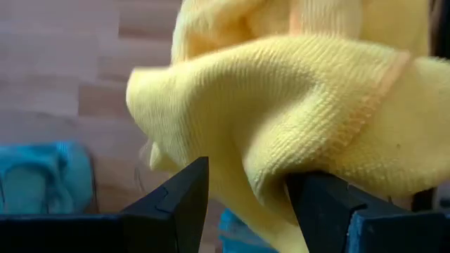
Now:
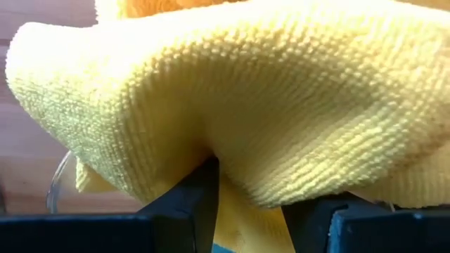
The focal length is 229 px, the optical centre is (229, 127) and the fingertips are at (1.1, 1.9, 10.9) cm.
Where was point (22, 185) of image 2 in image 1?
[107, 178]
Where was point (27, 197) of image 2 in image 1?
[108, 187]
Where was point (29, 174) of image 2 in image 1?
[112, 170]
